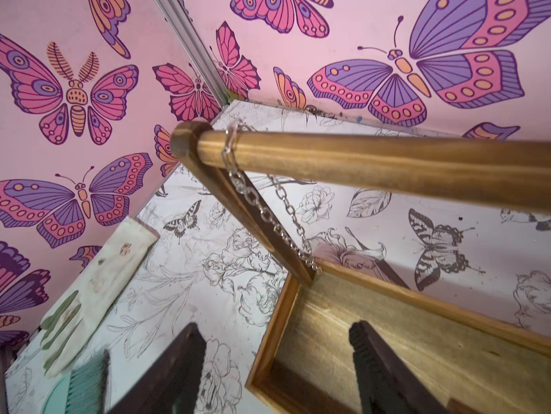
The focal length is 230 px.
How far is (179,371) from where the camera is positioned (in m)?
0.08

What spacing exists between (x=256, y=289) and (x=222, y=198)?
221 millimetres

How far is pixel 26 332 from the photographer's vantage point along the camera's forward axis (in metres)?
0.51

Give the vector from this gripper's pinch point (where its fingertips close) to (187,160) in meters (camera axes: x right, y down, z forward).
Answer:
(-0.046, -0.071, 0.023)

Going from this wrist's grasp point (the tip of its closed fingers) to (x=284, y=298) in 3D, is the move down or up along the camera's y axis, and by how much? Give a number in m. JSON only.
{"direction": "down", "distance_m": 0.053}

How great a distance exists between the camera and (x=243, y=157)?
0.10m

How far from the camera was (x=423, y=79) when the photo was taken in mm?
324

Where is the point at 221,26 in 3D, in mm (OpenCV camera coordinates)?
(-112, -350, 478)

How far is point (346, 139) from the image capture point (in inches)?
3.18

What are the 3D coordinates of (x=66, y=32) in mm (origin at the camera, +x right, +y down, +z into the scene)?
(-367, -286, 402)

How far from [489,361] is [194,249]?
0.40 meters

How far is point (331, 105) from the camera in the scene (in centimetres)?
46.3

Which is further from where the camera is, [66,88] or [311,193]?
[66,88]

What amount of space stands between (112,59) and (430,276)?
2.115ft

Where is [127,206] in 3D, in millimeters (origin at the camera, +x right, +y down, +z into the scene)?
(-369, -2, 578)

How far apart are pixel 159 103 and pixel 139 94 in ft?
0.15

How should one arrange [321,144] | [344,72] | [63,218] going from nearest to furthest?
[321,144]
[344,72]
[63,218]

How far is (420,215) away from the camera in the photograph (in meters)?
0.30

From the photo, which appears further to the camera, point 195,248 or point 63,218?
point 63,218

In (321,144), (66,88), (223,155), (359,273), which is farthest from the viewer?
(66,88)

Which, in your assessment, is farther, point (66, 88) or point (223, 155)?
point (66, 88)

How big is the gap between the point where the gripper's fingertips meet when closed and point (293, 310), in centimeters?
21.7

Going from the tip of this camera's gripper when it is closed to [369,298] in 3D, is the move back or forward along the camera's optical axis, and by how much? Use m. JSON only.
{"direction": "forward", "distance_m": 0.179}

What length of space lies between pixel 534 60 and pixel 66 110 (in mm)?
700

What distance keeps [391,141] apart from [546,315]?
0.936 ft

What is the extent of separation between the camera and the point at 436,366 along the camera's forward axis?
227 mm

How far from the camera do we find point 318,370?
0.26 metres
